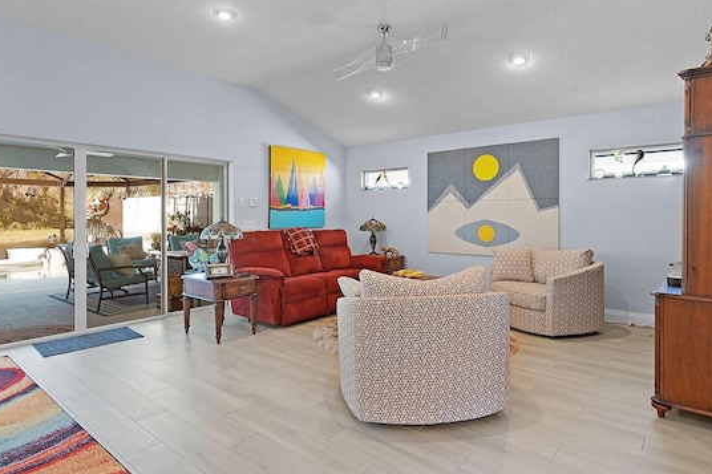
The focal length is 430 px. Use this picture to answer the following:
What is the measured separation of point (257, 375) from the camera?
3373mm

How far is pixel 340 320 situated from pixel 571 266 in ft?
10.4

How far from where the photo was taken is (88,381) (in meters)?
3.23

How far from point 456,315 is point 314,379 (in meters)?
1.36

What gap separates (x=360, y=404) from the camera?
2.51m

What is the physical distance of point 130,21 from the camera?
3932mm

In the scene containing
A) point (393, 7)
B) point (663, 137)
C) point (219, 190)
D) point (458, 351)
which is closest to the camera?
point (458, 351)

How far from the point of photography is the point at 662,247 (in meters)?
4.78

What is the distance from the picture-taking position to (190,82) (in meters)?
5.27

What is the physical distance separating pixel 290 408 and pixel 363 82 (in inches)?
163

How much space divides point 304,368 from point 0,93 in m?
3.72

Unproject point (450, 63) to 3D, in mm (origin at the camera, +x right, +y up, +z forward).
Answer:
(1044, 1922, 4743)

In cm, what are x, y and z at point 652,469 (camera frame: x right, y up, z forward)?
(143, -112, 215)

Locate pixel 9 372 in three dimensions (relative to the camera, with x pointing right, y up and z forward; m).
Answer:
(-2.78, -1.09, 3.42)

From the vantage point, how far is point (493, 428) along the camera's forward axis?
2544 millimetres

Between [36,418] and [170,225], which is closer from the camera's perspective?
[36,418]

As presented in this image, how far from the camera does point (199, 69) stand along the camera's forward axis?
17.0 ft

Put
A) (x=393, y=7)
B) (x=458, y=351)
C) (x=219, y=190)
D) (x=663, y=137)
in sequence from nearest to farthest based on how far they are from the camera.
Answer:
1. (x=458, y=351)
2. (x=393, y=7)
3. (x=663, y=137)
4. (x=219, y=190)

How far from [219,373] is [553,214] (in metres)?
4.30

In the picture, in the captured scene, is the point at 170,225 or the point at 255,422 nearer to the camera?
the point at 255,422

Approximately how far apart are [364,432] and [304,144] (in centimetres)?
507

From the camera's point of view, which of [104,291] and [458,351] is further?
[104,291]

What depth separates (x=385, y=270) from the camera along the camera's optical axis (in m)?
6.25
